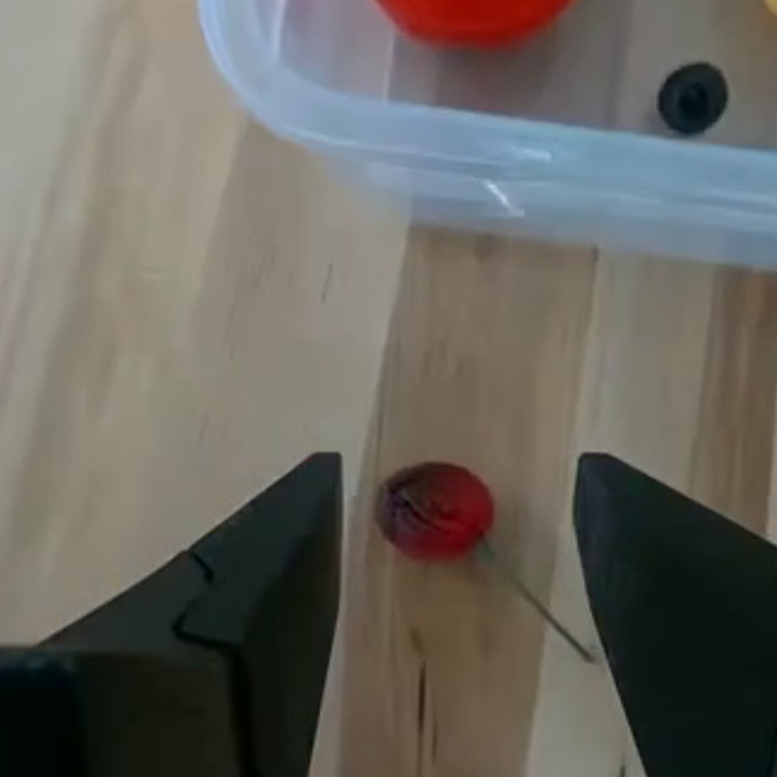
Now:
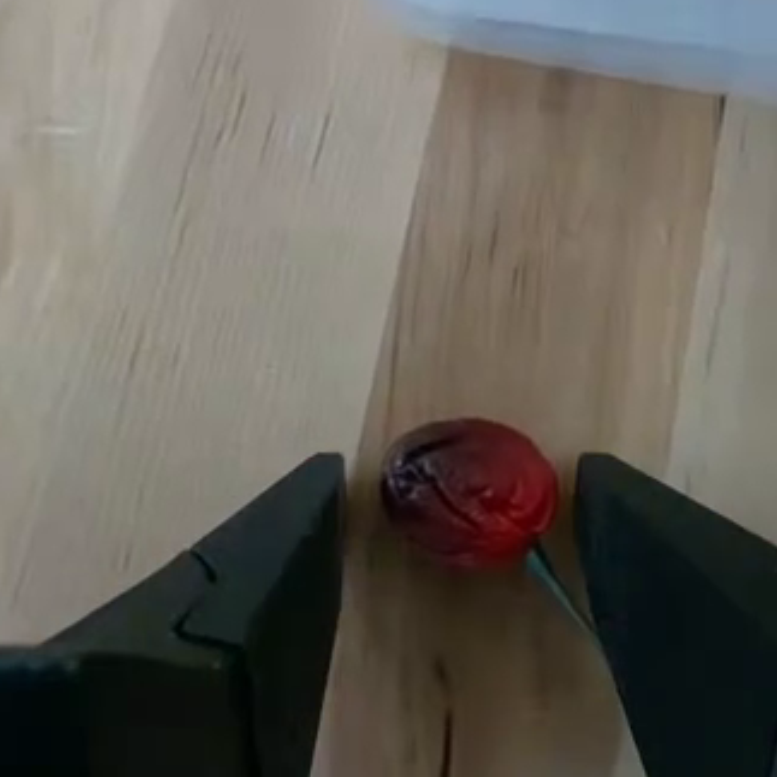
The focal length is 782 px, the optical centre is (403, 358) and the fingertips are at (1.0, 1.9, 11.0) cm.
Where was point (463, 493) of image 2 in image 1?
[429, 509]
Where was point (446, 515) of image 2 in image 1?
[417, 524]
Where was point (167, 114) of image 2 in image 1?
[222, 266]
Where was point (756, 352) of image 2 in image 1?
[625, 410]
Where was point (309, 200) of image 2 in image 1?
[318, 321]
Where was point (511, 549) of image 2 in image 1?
[464, 544]
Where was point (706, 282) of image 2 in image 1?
[589, 365]
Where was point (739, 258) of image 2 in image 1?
[612, 349]
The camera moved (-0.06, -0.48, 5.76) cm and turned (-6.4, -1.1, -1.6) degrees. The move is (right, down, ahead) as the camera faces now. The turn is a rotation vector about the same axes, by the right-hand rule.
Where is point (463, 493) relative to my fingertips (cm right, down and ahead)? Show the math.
Match in image 1: (429, 509)
Lens distortion: small
Corrected for the turn = (429, 509) rotated by (6.4, 1.1, 1.6) degrees = (441, 421)
Shift in y = 421 − 493 = -72 px
Pixels from centre = 421 − 358 = 63 px
Depth = (focal length × move down − pixels from centre × move ahead) ÷ shift = (782 × (-0.48) − 63 × 5.76) ÷ (-72) = (-375.36 − 362.88) ÷ (-72) = -738.24 ÷ (-72) = 10.3 cm
Right of the camera = (x − centre x) × depth ÷ focal length = (463 − 403) × 10.3 ÷ 782 = 0.8 cm
Down from the camera = (y − centre y) × depth ÷ focal length = (493 − 358) × 10.3 ÷ 782 = 1.8 cm
From the fingertips = (right, down, depth) − fingertips = (0.8, 1.8, 10.3) − (1.0, 1.9, 11.0) = (-0.2, -0.1, -0.7) cm
Between the fingers? yes
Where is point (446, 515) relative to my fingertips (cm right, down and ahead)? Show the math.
Match in image 1: (417, 524)
Lens distortion: small
Corrected for the turn = (417, 524) rotated by (6.4, 1.1, 1.6) degrees = (428, 435)
Shift in y = 435 − 515 = -80 px
Pixels from centre = 435 − 358 = 77 px
Depth = (focal length × move down − pixels from centre × move ahead) ÷ shift = (782 × (-0.48) − 77 × 5.76) ÷ (-80) = (-375.36 − 443.52) ÷ (-80) = -818.88 ÷ (-80) = 10.2 cm
Right of the camera = (x − centre x) × depth ÷ focal length = (446 − 403) × 10.2 ÷ 782 = 0.6 cm
Down from the camera = (y − centre y) × depth ÷ focal length = (515 − 358) × 10.2 ÷ 782 = 2.0 cm
From the fingertips = (right, down, depth) − fingertips = (0.6, 2.0, 10.2) − (1.0, 1.9, 11.0) = (-0.4, 0.1, -0.8) cm
Between the fingers? yes
